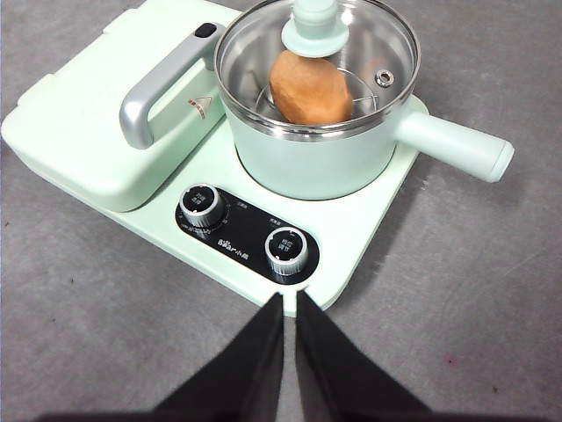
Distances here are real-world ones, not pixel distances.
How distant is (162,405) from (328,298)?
243 millimetres

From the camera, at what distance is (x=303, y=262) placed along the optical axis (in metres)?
0.310

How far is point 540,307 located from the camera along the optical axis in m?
0.345

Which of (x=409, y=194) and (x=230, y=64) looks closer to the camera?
(x=230, y=64)

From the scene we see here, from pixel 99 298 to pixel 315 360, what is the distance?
346 millimetres

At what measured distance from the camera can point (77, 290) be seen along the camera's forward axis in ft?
1.238

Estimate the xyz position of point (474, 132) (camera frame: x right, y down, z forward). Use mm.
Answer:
(138, -57, 295)

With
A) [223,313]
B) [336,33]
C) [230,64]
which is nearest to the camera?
[336,33]

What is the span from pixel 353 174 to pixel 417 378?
0.569 feet

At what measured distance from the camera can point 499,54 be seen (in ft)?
1.675

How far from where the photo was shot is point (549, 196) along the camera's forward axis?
1.313 feet

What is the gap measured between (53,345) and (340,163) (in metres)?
0.297

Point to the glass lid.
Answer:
(315,61)

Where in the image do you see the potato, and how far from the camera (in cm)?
[312,88], 30.3 cm

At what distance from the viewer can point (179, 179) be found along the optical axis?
0.366m

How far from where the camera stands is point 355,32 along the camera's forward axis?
0.344m

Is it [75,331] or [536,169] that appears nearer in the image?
[75,331]

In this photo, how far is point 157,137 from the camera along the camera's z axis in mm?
347

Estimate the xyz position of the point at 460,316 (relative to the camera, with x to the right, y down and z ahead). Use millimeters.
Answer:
(150, 93, 345)
